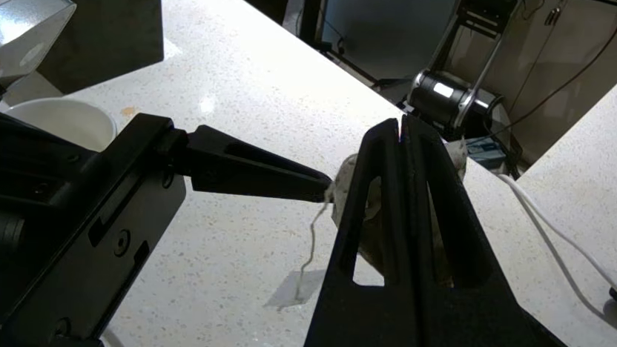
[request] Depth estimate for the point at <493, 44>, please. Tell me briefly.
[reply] The point at <493, 44> sits 1.42 m from the camera.
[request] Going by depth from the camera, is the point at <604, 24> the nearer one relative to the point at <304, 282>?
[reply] Nope
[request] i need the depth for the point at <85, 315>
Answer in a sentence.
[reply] From the look of it, the point at <85, 315> is 0.18 m from the camera.
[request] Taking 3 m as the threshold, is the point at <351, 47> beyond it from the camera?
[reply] Nope
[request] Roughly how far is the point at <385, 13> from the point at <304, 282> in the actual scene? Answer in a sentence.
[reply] A string stretched from the point at <385, 13> to the point at <304, 282> would measure 1.66 m.
